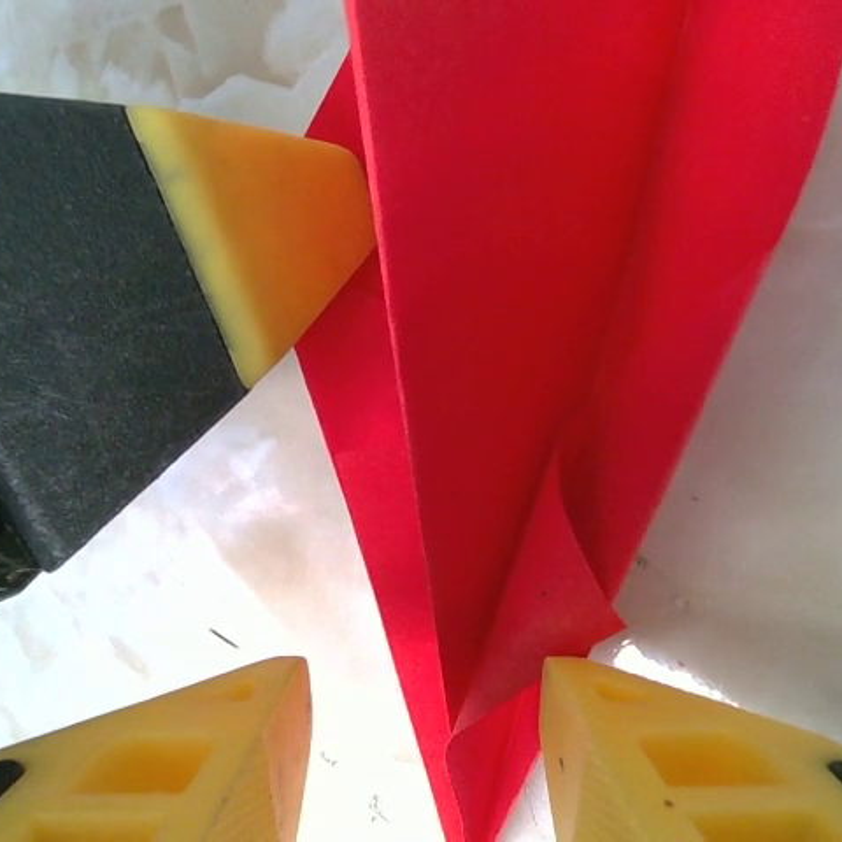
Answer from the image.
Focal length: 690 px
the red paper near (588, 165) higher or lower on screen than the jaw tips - higher
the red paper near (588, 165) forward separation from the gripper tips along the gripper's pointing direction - 2.7 cm
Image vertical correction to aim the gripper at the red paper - up
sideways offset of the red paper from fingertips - right 2.1 cm
